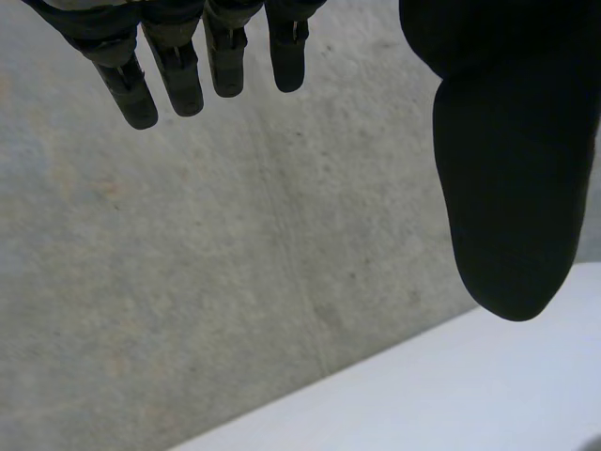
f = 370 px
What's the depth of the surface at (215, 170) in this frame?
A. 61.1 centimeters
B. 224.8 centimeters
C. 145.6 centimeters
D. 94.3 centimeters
A
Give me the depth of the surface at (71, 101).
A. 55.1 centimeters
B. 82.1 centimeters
A
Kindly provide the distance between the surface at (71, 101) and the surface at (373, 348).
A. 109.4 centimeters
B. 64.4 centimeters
B
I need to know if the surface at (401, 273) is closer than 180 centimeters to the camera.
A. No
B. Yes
B
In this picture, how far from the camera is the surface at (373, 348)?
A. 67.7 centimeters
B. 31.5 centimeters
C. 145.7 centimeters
A
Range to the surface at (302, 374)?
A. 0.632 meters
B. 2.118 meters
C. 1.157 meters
A
